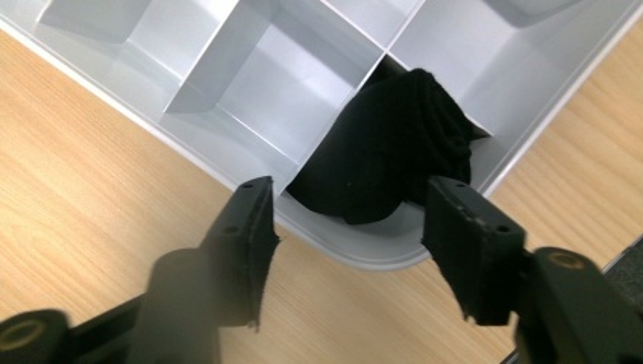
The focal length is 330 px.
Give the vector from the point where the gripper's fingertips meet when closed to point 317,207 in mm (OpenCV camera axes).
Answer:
(-10, 3, 39)

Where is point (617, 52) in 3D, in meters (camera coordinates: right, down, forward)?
(0.172, -0.076, 0.190)

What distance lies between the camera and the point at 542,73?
0.462 feet

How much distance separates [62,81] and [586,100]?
31.0 centimetres

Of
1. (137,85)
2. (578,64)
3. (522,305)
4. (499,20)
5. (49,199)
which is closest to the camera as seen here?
(522,305)

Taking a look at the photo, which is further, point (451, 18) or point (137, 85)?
point (451, 18)

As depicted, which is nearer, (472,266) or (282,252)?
(472,266)

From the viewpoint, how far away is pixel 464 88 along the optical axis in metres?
0.190

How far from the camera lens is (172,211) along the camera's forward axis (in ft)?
0.672

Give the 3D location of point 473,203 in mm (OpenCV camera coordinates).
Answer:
(38, 5, 81)

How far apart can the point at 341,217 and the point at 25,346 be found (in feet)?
0.380

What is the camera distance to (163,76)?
0.179 m

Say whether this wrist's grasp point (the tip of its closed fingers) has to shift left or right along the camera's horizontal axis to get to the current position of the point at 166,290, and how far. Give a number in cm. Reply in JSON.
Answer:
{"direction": "left", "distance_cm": 3.7}

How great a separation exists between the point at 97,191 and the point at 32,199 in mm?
42

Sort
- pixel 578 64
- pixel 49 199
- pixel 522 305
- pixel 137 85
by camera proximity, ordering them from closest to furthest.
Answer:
pixel 522 305 < pixel 578 64 < pixel 137 85 < pixel 49 199

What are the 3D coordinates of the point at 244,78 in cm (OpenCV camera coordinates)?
(-4.4, -6.1, 19.0)

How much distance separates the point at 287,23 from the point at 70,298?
0.733 ft

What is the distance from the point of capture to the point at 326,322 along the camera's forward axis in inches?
8.57

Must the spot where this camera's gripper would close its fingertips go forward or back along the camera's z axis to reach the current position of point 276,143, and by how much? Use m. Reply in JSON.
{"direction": "forward", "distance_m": 0.084}

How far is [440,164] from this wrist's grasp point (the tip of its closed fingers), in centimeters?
4.2

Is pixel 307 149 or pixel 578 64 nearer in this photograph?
pixel 578 64

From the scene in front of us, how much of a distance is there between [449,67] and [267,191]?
0.148 meters

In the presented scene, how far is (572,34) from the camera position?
0.143 meters

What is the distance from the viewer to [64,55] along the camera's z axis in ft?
0.415

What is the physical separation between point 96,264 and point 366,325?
0.181 metres

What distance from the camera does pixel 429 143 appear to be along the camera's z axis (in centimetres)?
12.4

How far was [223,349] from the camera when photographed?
0.726ft
